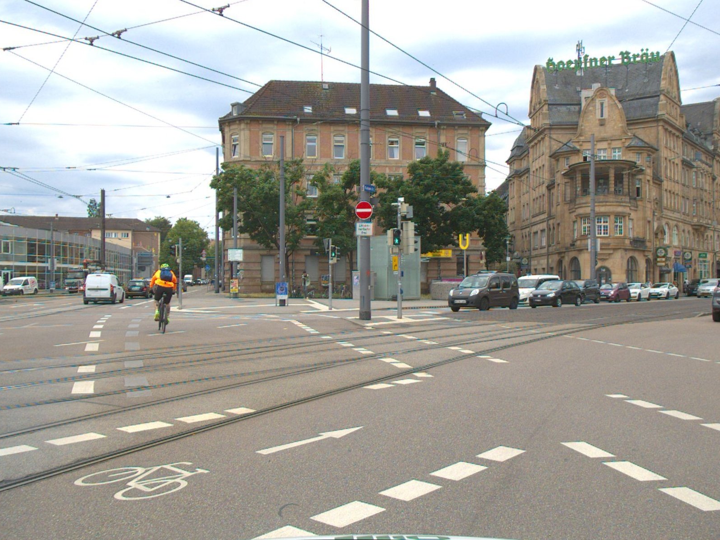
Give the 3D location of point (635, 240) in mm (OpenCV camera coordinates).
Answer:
(27225, -2837, 72122)

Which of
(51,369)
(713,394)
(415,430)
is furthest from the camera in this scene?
(51,369)

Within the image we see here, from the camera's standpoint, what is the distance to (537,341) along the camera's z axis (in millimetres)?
16704

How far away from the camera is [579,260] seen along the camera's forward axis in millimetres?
71921

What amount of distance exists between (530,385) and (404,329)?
10.9 meters

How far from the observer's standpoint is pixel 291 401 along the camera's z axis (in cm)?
845

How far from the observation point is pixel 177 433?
262 inches

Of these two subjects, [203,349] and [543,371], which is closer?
[543,371]

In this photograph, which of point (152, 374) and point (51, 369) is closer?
point (152, 374)

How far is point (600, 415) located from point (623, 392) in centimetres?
181

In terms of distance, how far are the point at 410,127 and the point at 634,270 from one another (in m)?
27.1

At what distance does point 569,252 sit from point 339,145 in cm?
2656

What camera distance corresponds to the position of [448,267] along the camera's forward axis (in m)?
69.1

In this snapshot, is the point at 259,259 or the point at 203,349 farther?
the point at 259,259

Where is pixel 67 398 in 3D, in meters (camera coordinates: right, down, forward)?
(-3.54, 1.48, 8.76)

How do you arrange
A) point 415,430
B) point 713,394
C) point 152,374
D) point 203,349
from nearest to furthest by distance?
point 415,430
point 713,394
point 152,374
point 203,349

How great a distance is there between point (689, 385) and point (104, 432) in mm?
7942

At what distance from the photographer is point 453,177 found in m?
60.2

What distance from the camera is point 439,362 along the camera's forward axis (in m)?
12.4

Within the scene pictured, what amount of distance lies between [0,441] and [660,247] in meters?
80.5

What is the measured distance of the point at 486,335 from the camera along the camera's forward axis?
18715mm

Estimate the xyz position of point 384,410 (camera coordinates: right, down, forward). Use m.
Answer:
(0.27, 1.46, 7.95)

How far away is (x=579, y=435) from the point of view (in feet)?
22.8
